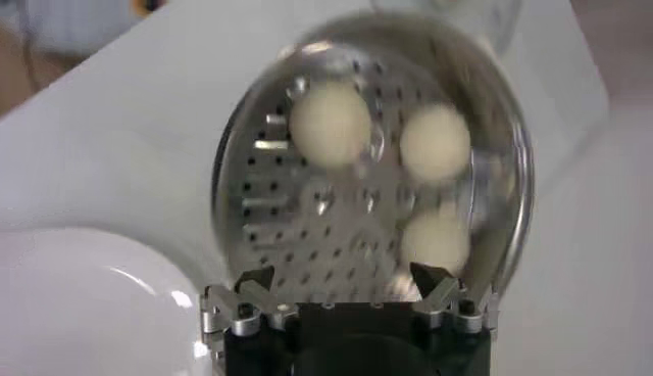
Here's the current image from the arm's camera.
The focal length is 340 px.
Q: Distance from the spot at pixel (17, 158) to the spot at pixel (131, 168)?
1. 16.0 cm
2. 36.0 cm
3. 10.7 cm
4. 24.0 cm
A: 3. 10.7 cm
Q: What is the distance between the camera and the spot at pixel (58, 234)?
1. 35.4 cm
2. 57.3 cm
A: 1. 35.4 cm
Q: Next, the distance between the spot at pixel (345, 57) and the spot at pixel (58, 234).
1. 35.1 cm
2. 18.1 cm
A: 1. 35.1 cm
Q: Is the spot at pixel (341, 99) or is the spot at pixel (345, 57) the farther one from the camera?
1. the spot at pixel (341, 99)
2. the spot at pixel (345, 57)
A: 2. the spot at pixel (345, 57)
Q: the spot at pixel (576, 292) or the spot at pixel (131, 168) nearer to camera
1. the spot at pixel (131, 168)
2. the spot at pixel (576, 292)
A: 1. the spot at pixel (131, 168)
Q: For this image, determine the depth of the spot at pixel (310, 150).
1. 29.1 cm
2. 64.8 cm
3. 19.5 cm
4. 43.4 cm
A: 1. 29.1 cm
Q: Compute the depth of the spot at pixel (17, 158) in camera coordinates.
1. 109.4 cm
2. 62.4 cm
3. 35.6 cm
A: 3. 35.6 cm
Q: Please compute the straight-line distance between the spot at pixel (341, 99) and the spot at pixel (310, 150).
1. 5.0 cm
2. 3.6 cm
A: 1. 5.0 cm
